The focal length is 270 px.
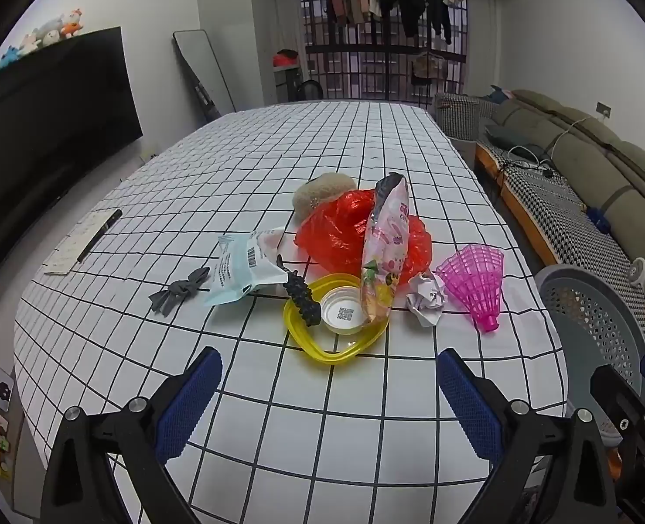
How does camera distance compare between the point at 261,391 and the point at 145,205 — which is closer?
the point at 261,391

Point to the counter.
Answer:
[285,157]

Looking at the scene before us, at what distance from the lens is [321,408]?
16.2 cm

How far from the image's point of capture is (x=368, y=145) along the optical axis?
505 mm

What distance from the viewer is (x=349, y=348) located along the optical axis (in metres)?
0.189

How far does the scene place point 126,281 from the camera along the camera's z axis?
27.1cm

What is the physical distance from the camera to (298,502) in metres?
0.114

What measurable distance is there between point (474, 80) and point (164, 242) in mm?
4110

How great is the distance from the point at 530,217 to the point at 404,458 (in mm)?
1185

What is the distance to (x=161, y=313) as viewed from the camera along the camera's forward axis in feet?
0.762

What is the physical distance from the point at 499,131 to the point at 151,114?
242.5 centimetres

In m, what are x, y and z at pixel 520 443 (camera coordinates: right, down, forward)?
(0.051, 0.046, 0.042)

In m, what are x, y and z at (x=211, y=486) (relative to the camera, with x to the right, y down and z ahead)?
(-0.076, 0.147, 0.119)

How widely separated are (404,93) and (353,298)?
4.081 meters

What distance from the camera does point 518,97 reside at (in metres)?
1.796

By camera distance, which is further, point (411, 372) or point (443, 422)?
point (411, 372)

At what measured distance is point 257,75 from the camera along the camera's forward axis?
6.263 ft

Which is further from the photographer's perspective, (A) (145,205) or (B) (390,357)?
(A) (145,205)

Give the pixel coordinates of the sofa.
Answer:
(591, 157)
